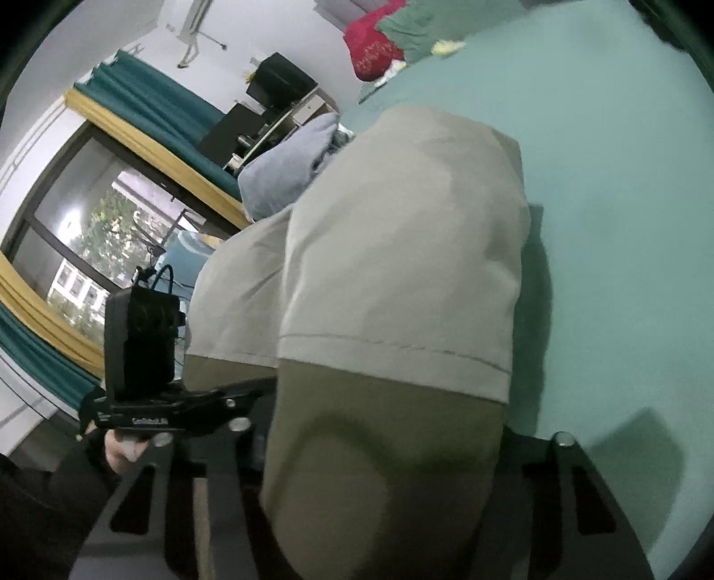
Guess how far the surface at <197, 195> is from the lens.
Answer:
147.4 centimetres
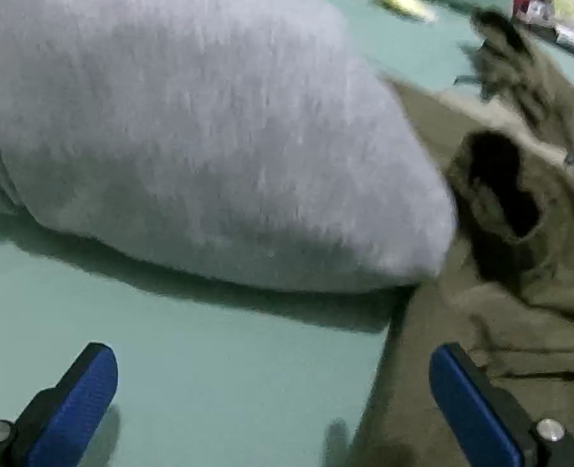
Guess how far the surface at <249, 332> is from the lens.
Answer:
19.2 centimetres
